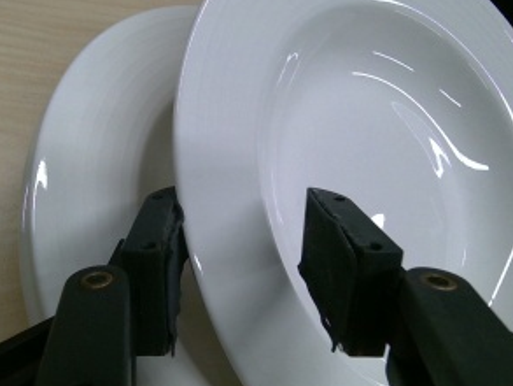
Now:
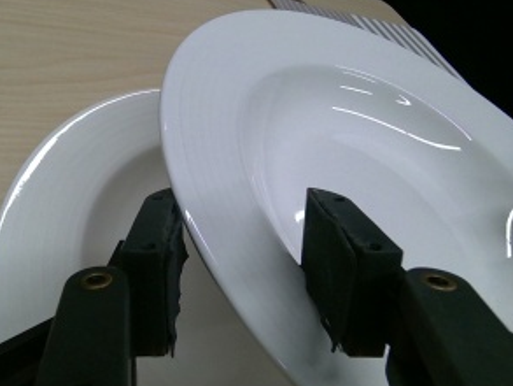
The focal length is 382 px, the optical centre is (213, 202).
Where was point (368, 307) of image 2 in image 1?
on the gripper
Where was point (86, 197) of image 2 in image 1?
[141, 138]
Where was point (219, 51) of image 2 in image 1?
out of view
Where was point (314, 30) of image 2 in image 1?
out of view
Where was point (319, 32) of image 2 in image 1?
out of view
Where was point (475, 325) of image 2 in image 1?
on the gripper
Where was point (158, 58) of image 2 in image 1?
out of view
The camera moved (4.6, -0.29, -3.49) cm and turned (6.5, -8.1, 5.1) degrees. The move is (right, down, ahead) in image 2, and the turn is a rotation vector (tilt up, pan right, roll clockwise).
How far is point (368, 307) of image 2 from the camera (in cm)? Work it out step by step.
In image 1: it moves with the camera, so can't triangulate
Depth ≈ 7.4 cm
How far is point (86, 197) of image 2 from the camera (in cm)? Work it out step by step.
In image 1: (141, 138)
Lens distortion: small
Corrected for the turn = (141, 138) rotated by (-6.5, 8.1, -5.1) degrees = (193, 187)
Parallax in x = 193 - 86 = 107 px
Pixels from centre = 193 - 213 = -20 px
Depth = (focal length * move right - pixels from centre * move ahead) / parallax = (382 * 4.6 - (-20) * (-3.49)) / 107 = (1757.2 - 69.8) / 107 = 1687.4 / 107 = 15.8 cm
